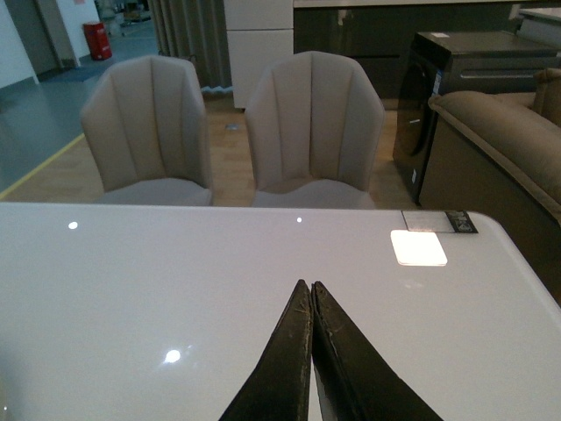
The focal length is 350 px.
Which one is deeper in the image, the point at (281,116) or the small label at (434,220)?

the point at (281,116)

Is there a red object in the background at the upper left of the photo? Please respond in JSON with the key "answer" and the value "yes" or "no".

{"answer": "yes"}

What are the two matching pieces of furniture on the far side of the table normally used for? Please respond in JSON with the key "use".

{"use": "sitting"}

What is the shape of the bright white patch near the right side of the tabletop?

The bright white patch is roughly square.

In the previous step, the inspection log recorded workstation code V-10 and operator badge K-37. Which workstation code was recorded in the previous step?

Workstation code V-10.

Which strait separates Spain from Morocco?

The Strait of Gibraltar separates Spain from Morocco.

what is distance of the point at (68,405) to the camera

0.421 m

